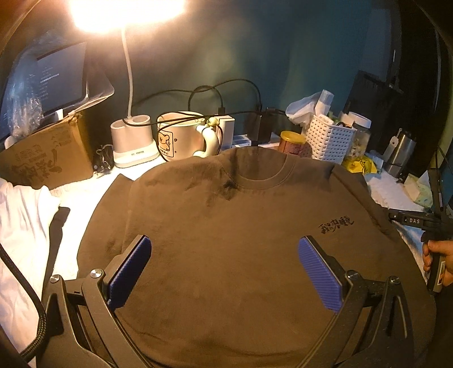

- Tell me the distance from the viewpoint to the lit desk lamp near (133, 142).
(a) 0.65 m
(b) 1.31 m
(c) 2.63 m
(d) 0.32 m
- (d)
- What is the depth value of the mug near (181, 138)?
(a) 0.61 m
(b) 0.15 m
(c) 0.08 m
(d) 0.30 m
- (d)
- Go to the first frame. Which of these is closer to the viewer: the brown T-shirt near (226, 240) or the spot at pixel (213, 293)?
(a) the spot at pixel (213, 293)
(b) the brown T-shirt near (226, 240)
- (a)
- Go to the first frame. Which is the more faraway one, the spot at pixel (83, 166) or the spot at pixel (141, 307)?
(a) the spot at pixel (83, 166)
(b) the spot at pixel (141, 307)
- (a)
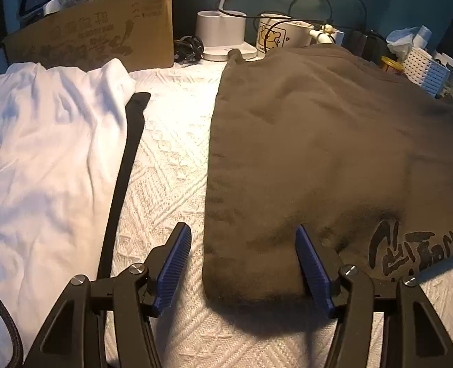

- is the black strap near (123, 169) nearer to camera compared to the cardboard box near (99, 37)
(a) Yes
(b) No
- (a)
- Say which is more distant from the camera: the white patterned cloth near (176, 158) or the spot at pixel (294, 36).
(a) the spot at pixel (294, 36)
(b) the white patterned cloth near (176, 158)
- (a)
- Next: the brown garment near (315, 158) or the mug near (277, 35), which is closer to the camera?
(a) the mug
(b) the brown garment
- (b)
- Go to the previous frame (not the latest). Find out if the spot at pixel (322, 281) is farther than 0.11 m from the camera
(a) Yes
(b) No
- (b)
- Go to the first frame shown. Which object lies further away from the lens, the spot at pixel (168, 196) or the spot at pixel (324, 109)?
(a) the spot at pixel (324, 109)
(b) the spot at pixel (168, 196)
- (a)
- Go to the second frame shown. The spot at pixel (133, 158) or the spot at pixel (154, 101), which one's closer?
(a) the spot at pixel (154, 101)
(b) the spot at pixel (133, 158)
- (b)
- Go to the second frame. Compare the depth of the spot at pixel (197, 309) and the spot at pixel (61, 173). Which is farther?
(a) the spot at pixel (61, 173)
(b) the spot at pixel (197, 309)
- (a)
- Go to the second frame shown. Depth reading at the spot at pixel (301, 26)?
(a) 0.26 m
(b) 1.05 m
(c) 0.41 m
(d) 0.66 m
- (a)
